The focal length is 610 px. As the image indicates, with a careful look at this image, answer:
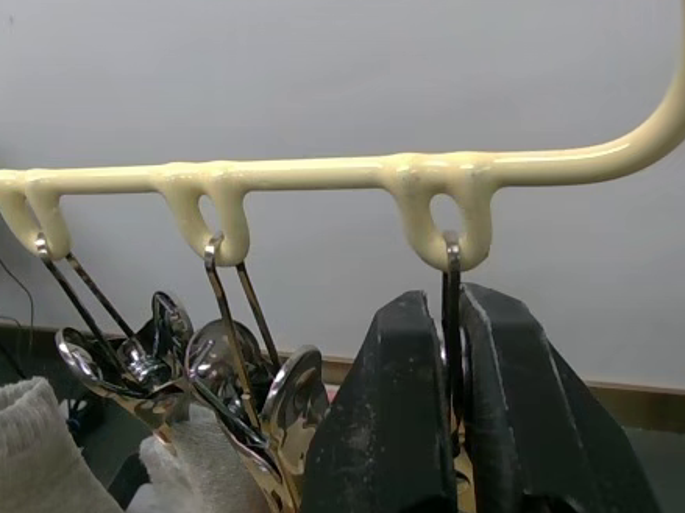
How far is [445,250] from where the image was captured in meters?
0.101

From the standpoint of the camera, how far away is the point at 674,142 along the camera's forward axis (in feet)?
0.269

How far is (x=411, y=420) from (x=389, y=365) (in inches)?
0.40

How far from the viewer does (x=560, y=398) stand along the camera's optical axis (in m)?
0.069

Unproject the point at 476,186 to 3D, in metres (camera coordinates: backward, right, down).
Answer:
(-0.096, 0.022, -0.011)

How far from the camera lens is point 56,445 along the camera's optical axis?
20.9cm

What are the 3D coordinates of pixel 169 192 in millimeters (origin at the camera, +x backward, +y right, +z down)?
(-125, -34, -13)

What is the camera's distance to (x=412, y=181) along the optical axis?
10.0 centimetres

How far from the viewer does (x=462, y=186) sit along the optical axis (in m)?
0.097

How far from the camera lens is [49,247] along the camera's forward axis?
13.8cm

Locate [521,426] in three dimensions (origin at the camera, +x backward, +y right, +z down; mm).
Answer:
(-65, 20, 18)

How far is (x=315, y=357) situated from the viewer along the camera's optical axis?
146mm

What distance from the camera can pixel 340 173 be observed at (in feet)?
0.356
